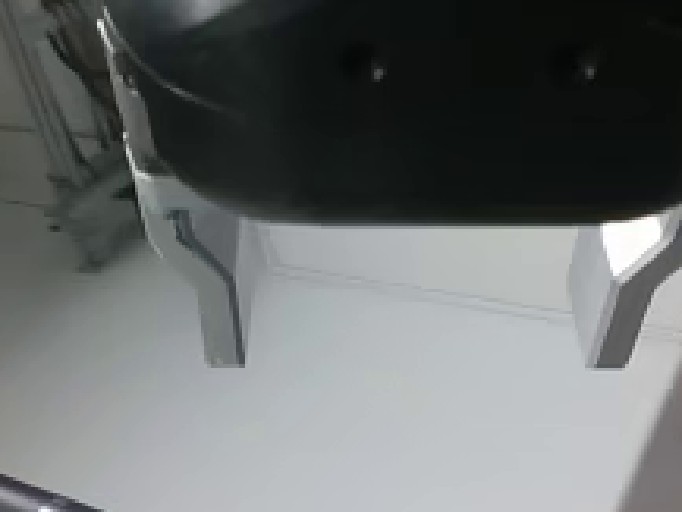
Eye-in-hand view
I need to know: is the spot at pixel x=309, y=428 over 2 meters from the camera? True or false?
false
i need the depth for the spot at pixel x=513, y=485
I need it in meters. Round it.
1.4 meters
Now determine: the spot at pixel x=127, y=359 or the spot at pixel x=256, y=482, which is farther from the camera?
the spot at pixel x=127, y=359
